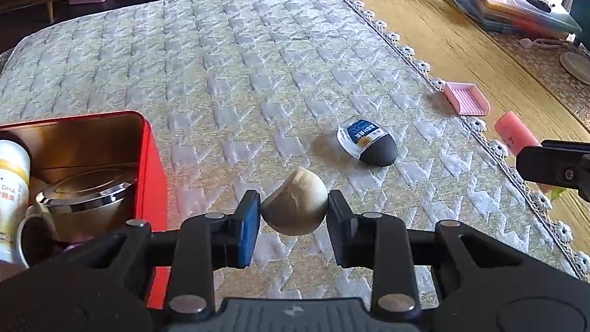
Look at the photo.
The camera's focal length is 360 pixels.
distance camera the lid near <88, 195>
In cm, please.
17.5 cm

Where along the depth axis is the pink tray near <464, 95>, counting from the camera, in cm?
35.2 cm

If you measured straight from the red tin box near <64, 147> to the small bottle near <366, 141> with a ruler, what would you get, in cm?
24.0 cm

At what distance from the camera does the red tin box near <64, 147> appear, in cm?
23.6 cm

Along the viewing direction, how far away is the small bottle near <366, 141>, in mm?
281 mm

